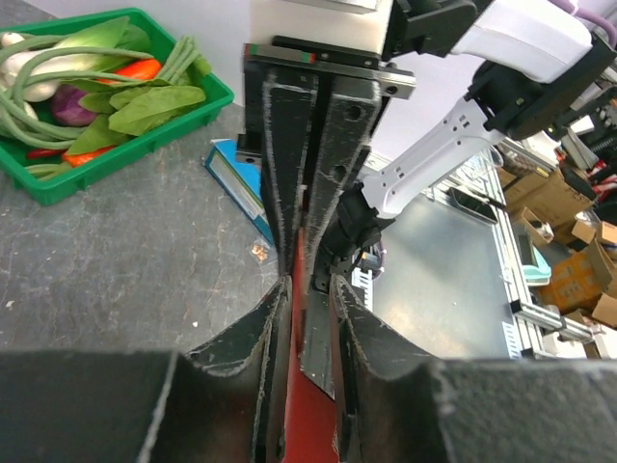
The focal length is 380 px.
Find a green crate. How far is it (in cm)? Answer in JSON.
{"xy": [50, 192], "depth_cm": 44.7}
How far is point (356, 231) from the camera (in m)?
0.578
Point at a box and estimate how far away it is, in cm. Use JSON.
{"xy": [525, 217], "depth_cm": 261.1}
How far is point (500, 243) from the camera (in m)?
0.960
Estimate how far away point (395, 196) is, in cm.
54.1
